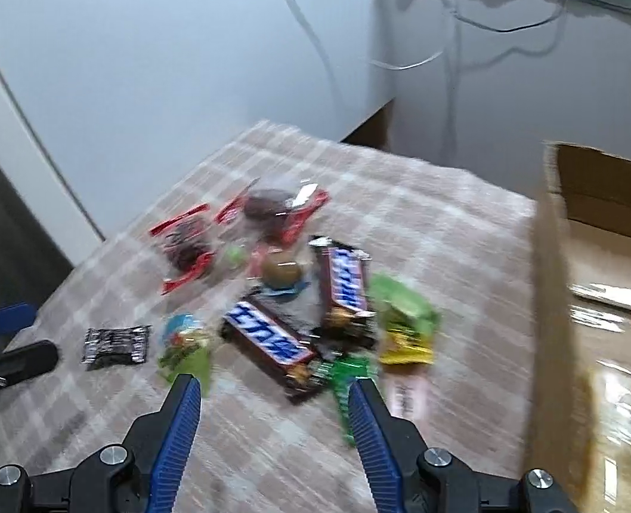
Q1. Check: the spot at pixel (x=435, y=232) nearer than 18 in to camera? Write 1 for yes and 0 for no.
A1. 1

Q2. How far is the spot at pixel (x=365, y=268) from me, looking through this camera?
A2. 9.1 in

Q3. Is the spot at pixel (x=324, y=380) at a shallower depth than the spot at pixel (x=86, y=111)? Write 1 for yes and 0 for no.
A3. 1

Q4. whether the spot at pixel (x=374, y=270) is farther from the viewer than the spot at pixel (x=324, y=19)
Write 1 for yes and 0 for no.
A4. 0

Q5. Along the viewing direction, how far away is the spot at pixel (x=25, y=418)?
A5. 7.5 in

